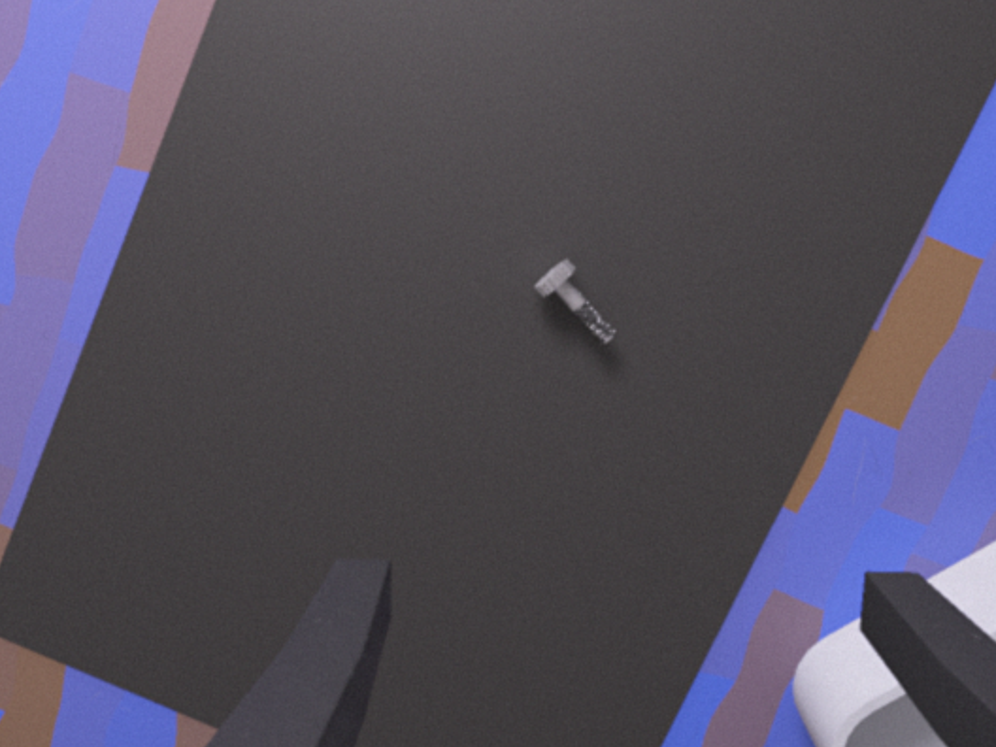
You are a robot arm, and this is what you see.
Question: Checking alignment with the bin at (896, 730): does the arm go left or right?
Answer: Right

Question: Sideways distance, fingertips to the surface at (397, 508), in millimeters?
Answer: Left: 85 millimeters

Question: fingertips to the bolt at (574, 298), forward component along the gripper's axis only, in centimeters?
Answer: 28.9 centimeters

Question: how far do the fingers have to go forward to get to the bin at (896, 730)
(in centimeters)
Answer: 29.0 centimeters

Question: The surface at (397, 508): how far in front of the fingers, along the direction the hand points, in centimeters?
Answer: 30.3 centimeters

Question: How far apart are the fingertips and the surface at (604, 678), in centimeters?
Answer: 38.0 centimeters

